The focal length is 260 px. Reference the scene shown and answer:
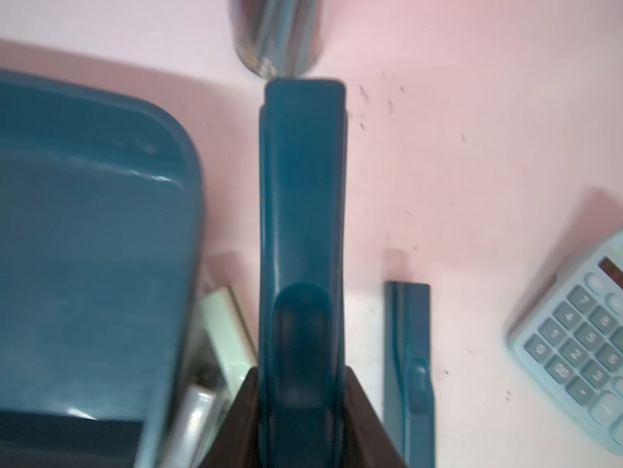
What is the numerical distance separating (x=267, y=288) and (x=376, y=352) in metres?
0.17

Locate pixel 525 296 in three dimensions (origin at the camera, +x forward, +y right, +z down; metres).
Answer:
(0.234, 0.184, 0.050)

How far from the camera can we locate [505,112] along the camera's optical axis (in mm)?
258

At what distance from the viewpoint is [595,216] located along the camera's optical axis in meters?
0.25

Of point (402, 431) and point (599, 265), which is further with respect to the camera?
point (599, 265)

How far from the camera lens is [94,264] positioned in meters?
0.19

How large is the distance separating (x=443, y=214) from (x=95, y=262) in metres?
0.28

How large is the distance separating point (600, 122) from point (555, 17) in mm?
111

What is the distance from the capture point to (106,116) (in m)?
0.16

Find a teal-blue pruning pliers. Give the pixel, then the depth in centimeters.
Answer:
(301, 202), 6.9 centimeters

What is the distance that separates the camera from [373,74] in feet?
0.81

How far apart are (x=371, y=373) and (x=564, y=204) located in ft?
0.75

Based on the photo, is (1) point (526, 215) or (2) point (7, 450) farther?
(1) point (526, 215)

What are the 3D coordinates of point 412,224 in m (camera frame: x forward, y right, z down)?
(0.230, 0.087, -0.008)

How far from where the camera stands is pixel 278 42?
20.4 cm

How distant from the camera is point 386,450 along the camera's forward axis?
6.1cm

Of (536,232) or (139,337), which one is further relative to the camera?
(536,232)

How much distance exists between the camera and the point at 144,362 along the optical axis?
18.8 cm
